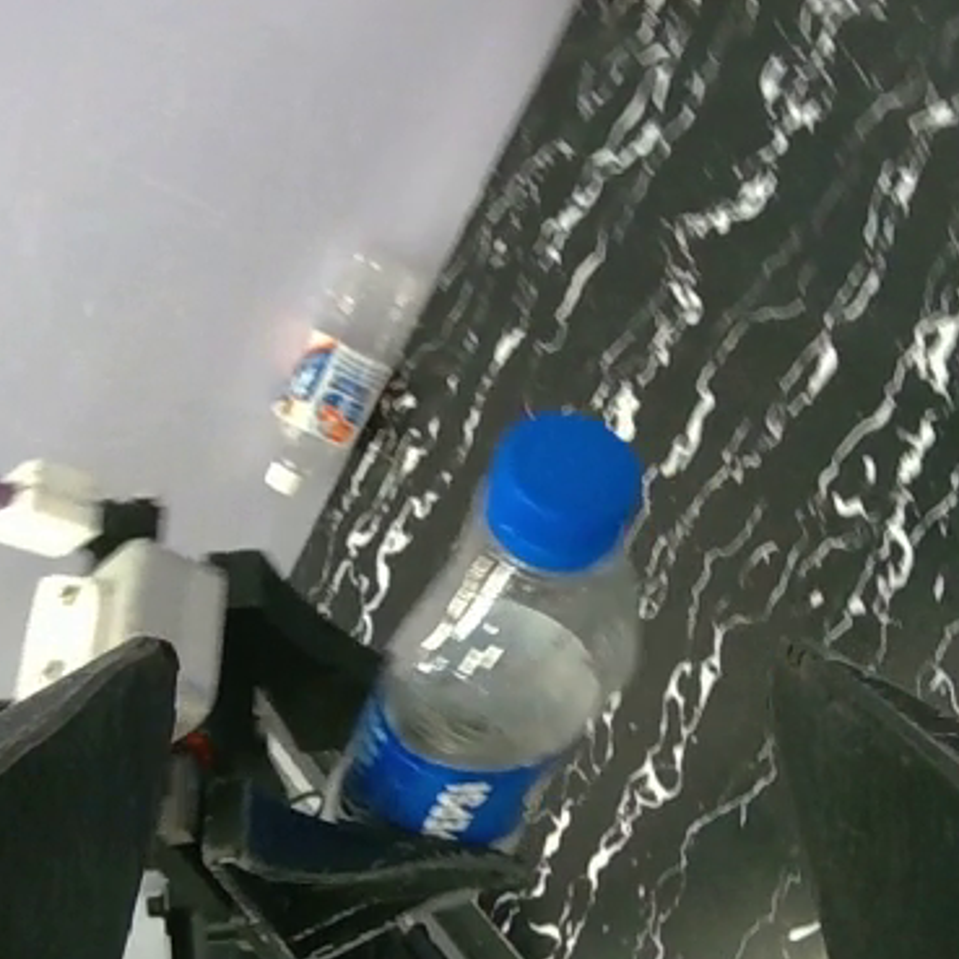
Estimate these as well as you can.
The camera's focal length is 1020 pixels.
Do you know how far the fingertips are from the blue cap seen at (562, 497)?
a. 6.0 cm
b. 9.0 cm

a

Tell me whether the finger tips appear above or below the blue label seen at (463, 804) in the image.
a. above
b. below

a

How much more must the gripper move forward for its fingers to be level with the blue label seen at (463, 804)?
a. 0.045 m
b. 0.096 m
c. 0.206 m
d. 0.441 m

a

